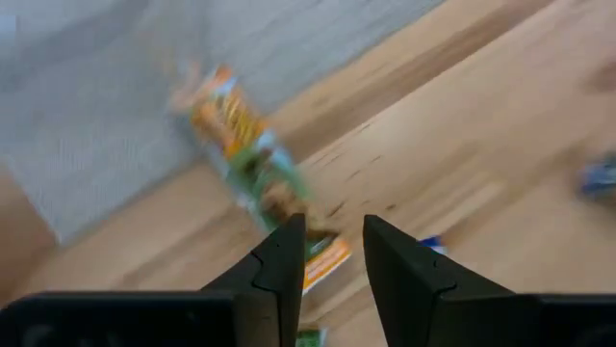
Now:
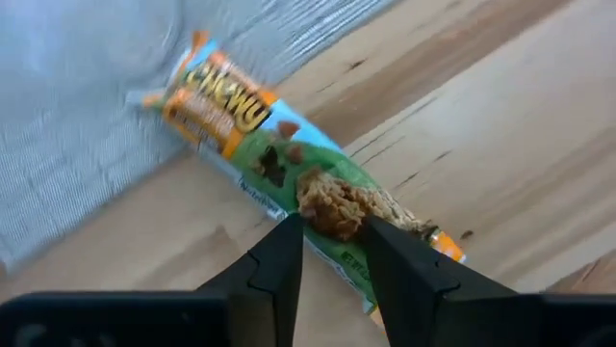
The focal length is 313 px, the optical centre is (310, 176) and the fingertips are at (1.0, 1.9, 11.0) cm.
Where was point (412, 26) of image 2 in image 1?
[358, 78]
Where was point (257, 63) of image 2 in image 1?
[257, 99]
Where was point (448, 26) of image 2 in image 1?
[379, 79]
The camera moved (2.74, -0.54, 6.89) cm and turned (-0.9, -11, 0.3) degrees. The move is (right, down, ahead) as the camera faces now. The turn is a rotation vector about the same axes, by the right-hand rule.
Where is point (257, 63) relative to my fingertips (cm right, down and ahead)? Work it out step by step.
Same point in image 1: (257, 99)
Lens distortion: small
Corrected for the turn = (257, 99) rotated by (0.9, 11, -0.3) degrees = (317, 95)
Disparity in x = 317 − 257 = 60 px
Pixels from centre = 317 − 310 = 7 px
Depth = (focal length × move right − pixels from centre × move ahead) ÷ disparity = (313 × 2.74 − 7 × 6.89) ÷ 60 = (857.62 − 48.23) ÷ 60 = 809.39 ÷ 60 = 13.5 cm
Right of the camera = (x − centre x) × depth ÷ focal length = (257 − 310) × 13.5 ÷ 313 = -2.3 cm
Down from the camera = (y − centre y) × depth ÷ focal length = (63 − 176) × 13.5 ÷ 313 = -4.9 cm
Offset = (right, down, depth) − fingertips = (-2.3, -4.9, 13.5) − (1.0, 1.9, 11.0) = (-3.3, -6.8, 2.5) cm
Between the fingers? no
